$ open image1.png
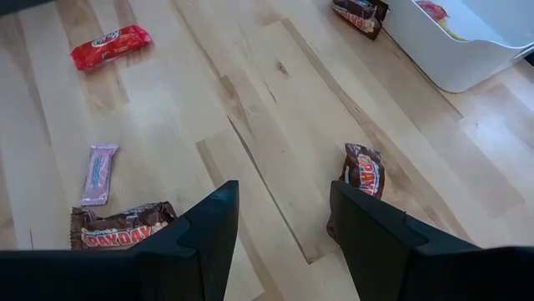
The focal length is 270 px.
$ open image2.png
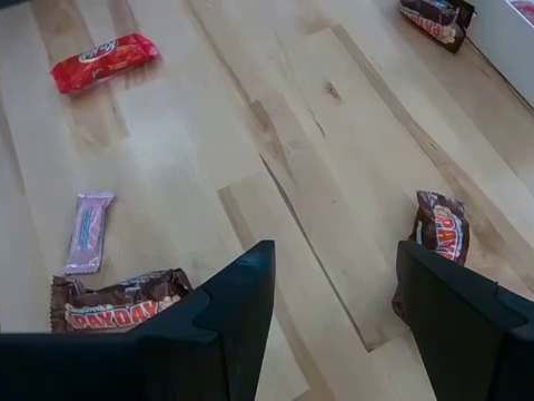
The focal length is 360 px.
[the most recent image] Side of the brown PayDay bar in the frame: left.
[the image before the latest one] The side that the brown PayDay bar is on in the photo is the left.
